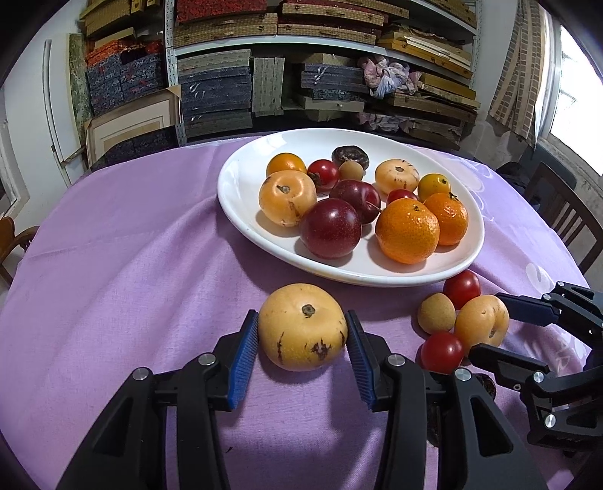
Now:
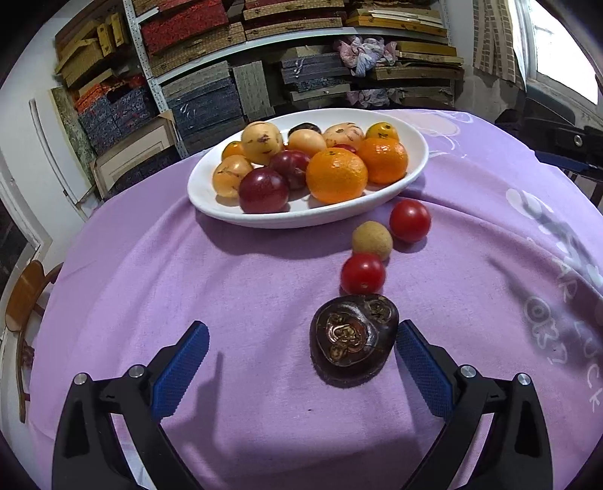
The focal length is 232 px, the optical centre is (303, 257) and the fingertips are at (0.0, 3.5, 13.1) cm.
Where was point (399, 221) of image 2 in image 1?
[457, 292]
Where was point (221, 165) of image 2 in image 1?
[278, 180]
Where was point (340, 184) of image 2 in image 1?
[419, 246]
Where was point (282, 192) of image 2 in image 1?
[354, 236]
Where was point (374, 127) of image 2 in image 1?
[431, 176]
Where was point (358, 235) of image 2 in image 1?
[430, 310]
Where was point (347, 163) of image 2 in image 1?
[430, 224]
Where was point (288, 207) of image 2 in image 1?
[351, 255]
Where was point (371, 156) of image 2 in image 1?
[444, 218]
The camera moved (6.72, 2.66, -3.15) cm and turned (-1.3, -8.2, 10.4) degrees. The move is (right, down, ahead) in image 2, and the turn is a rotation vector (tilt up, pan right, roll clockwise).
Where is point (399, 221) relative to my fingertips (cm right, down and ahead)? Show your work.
Same point in image 1: (457, 292)
Lens distortion: too large to triangulate
Depth ≈ 14.5 cm
Right of the camera ≈ 6.4 cm
Down from the camera ≈ -2.4 cm
From the fingertips = (right, down, depth) − fingertips = (6.4, -2.4, 14.5) − (0.0, 3.5, 13.1) = (6.4, -5.9, 1.4) cm
Between the fingers? no
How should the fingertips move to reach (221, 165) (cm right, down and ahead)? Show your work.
Same point in image 1: (278, 180)
Lens distortion: too large to triangulate
Depth ≈ 20.2 cm
Right of the camera ≈ -7.8 cm
Down from the camera ≈ -8.9 cm
From the fingertips = (right, down, depth) − fingertips = (-7.8, -8.9, 20.2) − (0.0, 3.5, 13.1) = (-7.8, -12.4, 7.1) cm
Between the fingers? no
